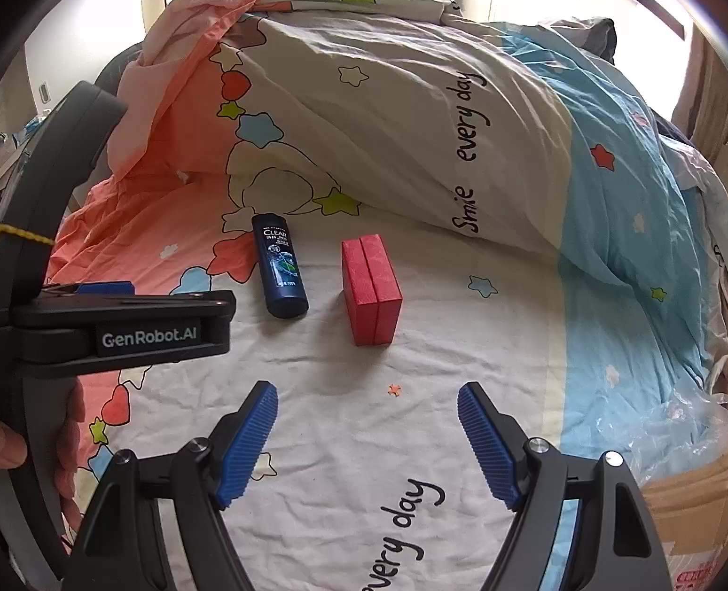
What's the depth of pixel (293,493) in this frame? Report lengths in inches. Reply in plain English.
It's roughly 7.1 inches from the lens.
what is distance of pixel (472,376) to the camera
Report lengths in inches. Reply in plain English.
It's 9.6 inches away.
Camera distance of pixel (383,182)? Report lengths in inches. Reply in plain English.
It's 12.4 inches away.
